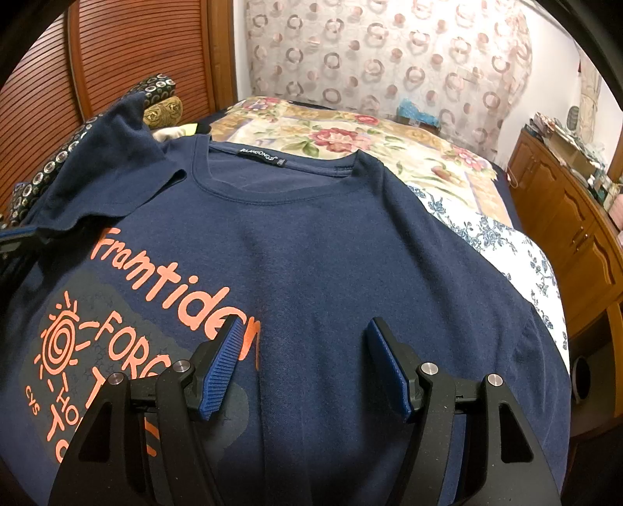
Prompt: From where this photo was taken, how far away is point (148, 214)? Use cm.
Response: The depth is 18 cm.

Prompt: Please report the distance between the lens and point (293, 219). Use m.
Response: 0.17 m.

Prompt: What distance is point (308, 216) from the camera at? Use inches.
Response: It's roughly 7 in from the lens.

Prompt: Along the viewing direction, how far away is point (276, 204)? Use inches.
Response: 7 in, roughly.

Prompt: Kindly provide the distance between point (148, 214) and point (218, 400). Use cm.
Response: That's roughly 18 cm.

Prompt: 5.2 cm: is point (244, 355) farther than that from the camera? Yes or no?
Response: Yes.

